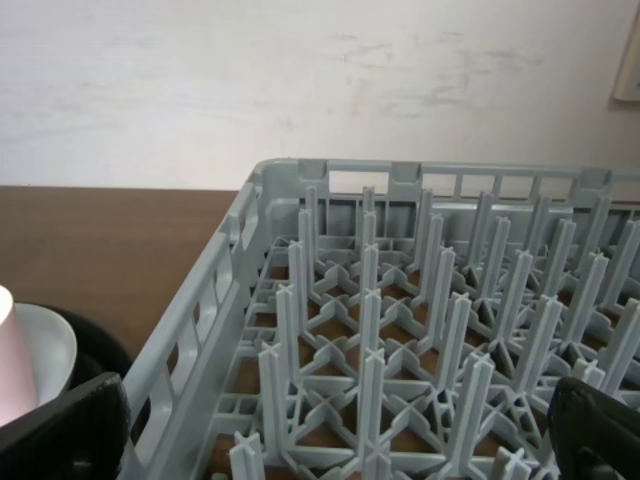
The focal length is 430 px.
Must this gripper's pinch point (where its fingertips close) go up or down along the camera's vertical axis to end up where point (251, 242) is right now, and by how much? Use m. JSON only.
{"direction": "up", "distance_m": 0.033}

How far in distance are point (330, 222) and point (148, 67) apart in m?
0.323

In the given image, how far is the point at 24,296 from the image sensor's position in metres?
0.421

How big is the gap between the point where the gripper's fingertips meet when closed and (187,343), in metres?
0.180

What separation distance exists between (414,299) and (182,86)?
41.4 centimetres

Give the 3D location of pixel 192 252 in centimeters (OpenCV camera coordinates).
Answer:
(-14.2, 1.4, 48.8)

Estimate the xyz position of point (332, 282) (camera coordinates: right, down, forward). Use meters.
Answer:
(0.012, 0.039, 0.406)

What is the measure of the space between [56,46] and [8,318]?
452mm

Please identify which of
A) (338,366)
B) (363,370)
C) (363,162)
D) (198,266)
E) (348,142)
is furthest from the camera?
(348,142)

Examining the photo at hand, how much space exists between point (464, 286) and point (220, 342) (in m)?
0.234

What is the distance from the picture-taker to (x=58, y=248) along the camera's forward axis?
0.498 m

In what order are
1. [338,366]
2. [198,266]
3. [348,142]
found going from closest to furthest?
[198,266] → [338,366] → [348,142]

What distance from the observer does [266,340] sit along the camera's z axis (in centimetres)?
34.3

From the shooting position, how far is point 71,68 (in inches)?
22.42

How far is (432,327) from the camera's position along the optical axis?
13.29 inches

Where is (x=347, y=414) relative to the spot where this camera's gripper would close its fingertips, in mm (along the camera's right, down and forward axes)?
(15, 79, 186)

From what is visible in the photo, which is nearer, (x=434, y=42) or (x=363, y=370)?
(x=363, y=370)

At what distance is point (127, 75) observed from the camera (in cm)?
56.9

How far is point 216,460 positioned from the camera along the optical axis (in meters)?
0.260

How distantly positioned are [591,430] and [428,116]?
21.43 inches

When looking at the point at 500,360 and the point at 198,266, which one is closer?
the point at 198,266

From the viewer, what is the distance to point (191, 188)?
643mm

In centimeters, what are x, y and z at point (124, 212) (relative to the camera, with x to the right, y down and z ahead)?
(-25.7, -3.6, 57.6)

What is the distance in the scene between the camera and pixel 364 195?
16.98 inches

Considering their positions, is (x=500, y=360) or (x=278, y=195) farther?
(x=278, y=195)

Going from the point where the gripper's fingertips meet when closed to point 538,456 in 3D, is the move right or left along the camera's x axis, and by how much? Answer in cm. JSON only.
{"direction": "right", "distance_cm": 12.5}

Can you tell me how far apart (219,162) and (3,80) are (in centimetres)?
29.8
